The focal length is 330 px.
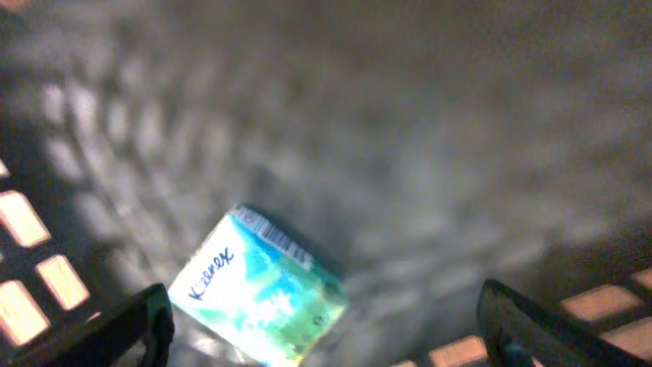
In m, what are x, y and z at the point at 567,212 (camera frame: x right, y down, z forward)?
(0.127, 0.015, 0.172)

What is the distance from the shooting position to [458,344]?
173 mm

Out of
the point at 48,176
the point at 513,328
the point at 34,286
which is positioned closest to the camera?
the point at 513,328

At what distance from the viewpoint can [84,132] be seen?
0.168 meters

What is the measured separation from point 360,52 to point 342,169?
57 mm

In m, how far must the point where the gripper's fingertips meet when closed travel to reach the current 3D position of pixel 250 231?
0.068

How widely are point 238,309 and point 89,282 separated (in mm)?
82

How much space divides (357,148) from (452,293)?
3.80 inches

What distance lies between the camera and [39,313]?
142 millimetres

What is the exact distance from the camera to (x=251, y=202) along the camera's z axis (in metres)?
0.175

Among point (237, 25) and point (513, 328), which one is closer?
point (513, 328)

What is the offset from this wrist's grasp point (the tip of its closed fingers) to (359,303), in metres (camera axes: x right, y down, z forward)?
(0.019, 0.033, 0.090)

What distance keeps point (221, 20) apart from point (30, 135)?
11.2 cm

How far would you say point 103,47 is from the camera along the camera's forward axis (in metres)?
0.156

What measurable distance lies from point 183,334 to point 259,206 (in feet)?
0.304

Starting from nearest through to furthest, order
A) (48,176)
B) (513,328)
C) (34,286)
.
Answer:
(513,328) < (34,286) < (48,176)

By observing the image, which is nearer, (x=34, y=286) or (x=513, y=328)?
(x=513, y=328)

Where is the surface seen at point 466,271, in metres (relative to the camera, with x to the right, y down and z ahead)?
(0.076, 0.048, 0.180)

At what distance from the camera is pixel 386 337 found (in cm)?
18.8

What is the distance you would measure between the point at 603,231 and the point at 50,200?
0.944ft

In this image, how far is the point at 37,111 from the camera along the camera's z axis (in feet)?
0.533

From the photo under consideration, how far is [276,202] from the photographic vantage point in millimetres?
174

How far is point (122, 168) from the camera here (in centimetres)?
17.2

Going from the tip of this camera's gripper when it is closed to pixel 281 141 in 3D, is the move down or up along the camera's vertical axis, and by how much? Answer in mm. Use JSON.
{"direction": "up", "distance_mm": 55}

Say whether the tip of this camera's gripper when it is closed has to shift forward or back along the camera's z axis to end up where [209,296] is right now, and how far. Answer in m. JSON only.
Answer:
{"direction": "forward", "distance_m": 0.058}

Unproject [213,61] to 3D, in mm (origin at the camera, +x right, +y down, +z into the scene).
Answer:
(-55, -59, 158)
